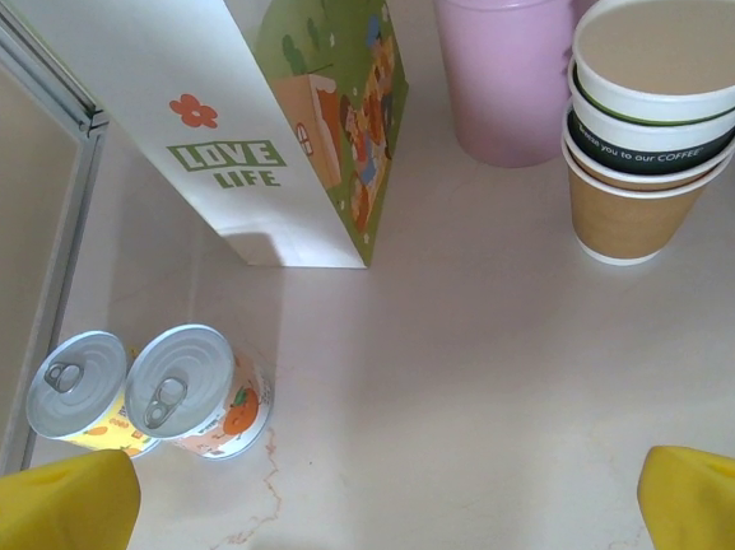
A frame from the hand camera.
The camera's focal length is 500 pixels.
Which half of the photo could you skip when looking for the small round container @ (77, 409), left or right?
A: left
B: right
B
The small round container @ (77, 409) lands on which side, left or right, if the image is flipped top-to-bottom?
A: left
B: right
A
